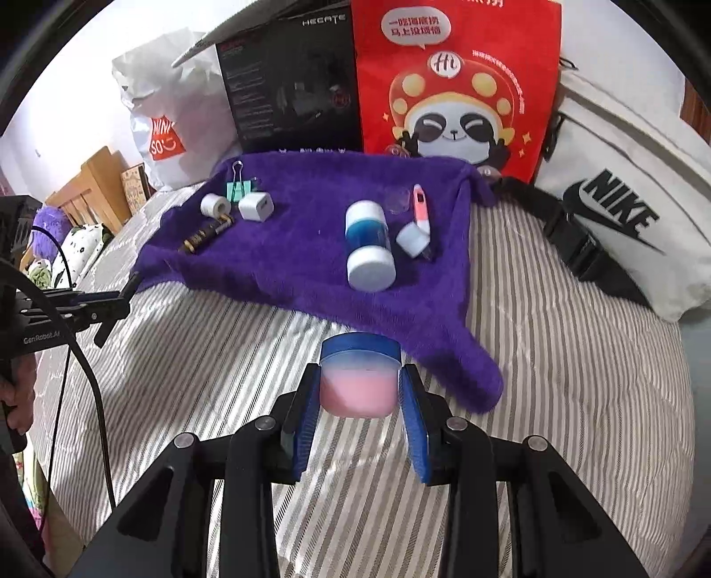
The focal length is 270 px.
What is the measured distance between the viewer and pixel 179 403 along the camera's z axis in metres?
0.17

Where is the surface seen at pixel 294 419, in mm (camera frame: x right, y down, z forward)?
(-21, 37, 79)

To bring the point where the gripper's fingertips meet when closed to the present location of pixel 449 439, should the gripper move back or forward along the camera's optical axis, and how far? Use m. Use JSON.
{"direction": "back", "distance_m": 0.057}

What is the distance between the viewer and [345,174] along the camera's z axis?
1.016 feet

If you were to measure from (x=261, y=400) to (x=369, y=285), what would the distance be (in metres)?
0.12

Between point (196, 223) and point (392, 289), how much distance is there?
26.4 cm

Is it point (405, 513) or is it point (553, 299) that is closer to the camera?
point (405, 513)

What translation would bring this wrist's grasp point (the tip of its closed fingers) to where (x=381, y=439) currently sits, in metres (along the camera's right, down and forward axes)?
(0.011, 0.048, 0.024)

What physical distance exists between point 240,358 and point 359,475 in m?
0.12

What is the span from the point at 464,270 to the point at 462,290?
19mm

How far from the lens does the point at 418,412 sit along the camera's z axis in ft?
0.28

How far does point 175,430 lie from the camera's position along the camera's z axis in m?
0.16

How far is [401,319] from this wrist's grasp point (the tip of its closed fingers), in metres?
0.05

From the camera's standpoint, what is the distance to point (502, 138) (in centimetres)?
24.7

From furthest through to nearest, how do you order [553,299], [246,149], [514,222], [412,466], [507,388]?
[246,149]
[514,222]
[553,299]
[507,388]
[412,466]

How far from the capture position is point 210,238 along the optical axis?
27.2cm

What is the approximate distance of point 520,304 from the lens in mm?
202

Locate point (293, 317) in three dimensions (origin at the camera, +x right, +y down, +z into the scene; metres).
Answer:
(-0.054, 0.012, 0.212)

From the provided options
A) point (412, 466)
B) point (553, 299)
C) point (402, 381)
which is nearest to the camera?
point (402, 381)

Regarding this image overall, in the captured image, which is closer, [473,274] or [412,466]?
[412,466]

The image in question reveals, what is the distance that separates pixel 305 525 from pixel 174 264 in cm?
25.0

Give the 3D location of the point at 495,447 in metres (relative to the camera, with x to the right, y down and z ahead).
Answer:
(0.042, 0.046, 0.070)

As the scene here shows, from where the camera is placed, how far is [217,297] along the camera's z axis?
23.1 cm

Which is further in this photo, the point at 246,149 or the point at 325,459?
the point at 246,149

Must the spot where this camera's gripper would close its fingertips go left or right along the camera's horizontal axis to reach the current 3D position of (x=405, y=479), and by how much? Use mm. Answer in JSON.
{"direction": "right", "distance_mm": 26}

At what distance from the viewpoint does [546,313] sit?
7.68 inches

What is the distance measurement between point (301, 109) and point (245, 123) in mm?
103
